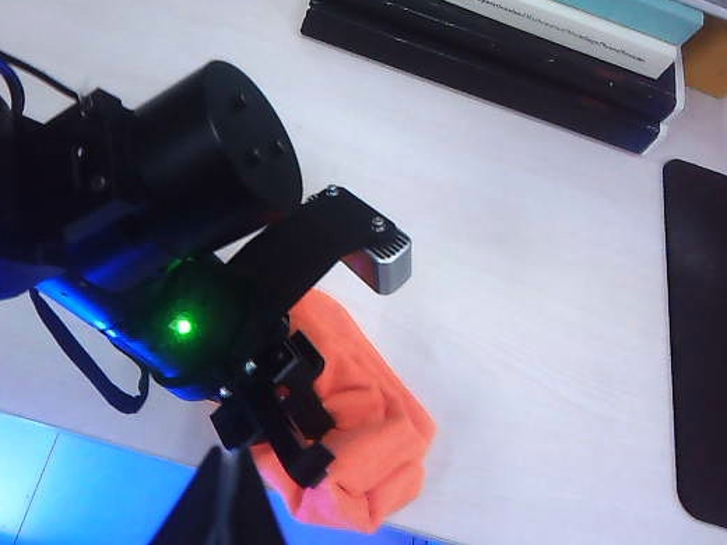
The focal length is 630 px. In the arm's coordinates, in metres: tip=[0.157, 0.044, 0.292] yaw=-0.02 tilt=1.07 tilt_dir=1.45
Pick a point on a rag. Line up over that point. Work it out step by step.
Rag: at (357, 426)
Spot straight below the gripper: (172, 529)
Error right in the image ≈ 0.089 m
Error up in the image ≈ 0.049 m
Image right, in the arm's axes = (cos(yaw), sin(yaw)) = (cos(-0.02), sin(-0.02)) = (1.000, -0.020)
Image up, in the arm's axes = (-sin(yaw), cos(yaw)) = (0.020, 1.000)
Move = error right × image right + error up × image up = 0.089 × (1.000, -0.020) + 0.049 × (0.020, 1.000) = (0.090, 0.047) m
Goal = tip + move = (0.157, 0.044) + (0.090, 0.047) = (0.247, 0.091) m
Distance to move = √(0.090² + 0.047²) = 0.102 m
Lined up before moving (within 0.02 m)? 0.102 ≥ 0.02, so no
